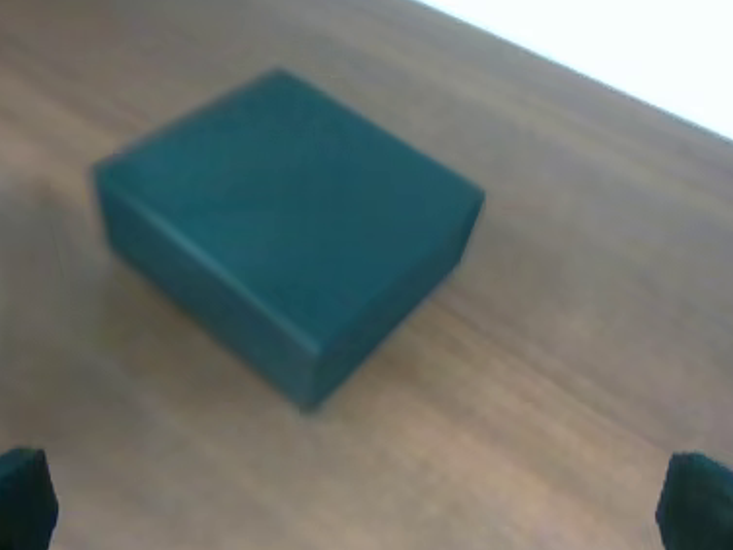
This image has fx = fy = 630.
Who is nearer to the camera, the surface at (74, 457) or the surface at (452, 337)?
=> the surface at (74, 457)
Where along the depth axis is the surface at (615, 286), counting from the camera in cm? A rough figure will do.
=> 52 cm
Estimate the extra distance from the camera to the surface at (432, 45) compared with the surface at (621, 226). Report lengths in cm. A rough figure will do.
=> 15 cm
Of the surface at (516, 313) and the surface at (242, 455), which sits deeper in the scene?
=> the surface at (516, 313)
distance from the surface at (74, 457) to the surface at (432, 45) in cm? A rough figure will do.
=> 56 cm
From the surface at (615, 286), how far is the surface at (516, 313) in cm? A rough figure will do.
=> 10 cm
